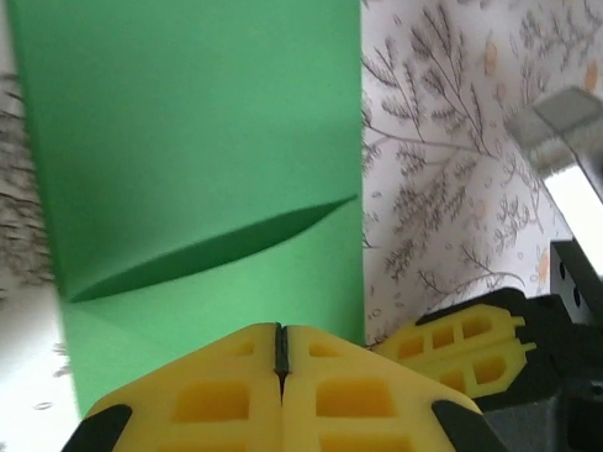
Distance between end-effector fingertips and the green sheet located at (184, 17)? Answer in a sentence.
The green sheet located at (184, 17) lies roughly 8 centimeters from the fingertips.

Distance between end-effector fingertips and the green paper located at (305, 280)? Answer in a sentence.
The green paper located at (305, 280) lies roughly 6 centimeters from the fingertips.

